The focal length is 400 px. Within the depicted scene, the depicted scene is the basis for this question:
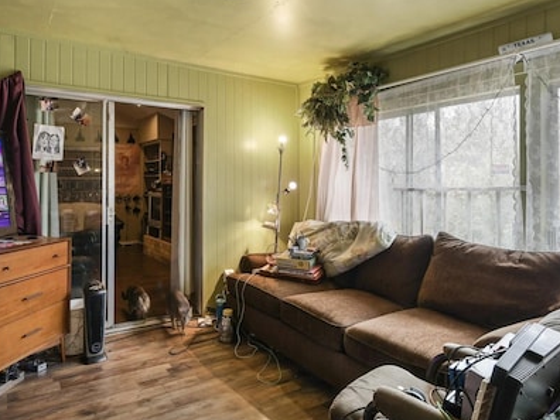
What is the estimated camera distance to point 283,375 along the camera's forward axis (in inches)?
110

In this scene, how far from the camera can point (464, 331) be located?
7.38 feet

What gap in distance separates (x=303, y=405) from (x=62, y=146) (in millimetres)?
2550

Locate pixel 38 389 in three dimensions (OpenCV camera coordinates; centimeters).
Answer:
(-152, 112, 248)

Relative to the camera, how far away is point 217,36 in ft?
9.49

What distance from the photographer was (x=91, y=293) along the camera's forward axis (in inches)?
112

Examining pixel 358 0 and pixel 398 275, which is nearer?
pixel 358 0

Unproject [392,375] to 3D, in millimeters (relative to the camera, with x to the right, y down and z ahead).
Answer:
(487, 719, 1830)

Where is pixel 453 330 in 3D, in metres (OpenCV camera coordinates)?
(0.93, 0.64, 2.26)

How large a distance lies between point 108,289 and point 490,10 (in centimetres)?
352

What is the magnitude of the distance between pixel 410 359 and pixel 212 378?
134 cm

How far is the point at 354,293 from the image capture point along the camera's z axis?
3003 mm

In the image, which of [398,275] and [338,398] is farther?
[398,275]

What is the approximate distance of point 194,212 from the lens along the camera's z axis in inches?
150

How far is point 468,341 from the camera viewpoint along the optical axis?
6.91 feet

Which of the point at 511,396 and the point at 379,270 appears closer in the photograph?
the point at 511,396

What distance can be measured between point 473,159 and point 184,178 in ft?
7.95

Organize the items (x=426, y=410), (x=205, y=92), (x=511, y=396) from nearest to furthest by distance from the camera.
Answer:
(x=511, y=396) < (x=426, y=410) < (x=205, y=92)

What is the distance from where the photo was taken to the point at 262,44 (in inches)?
122

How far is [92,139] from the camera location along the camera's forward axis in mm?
3171

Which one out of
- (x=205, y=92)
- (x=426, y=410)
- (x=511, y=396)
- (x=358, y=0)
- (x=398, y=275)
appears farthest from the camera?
(x=205, y=92)

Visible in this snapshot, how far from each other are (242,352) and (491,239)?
1971 mm

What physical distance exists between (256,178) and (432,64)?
6.28ft
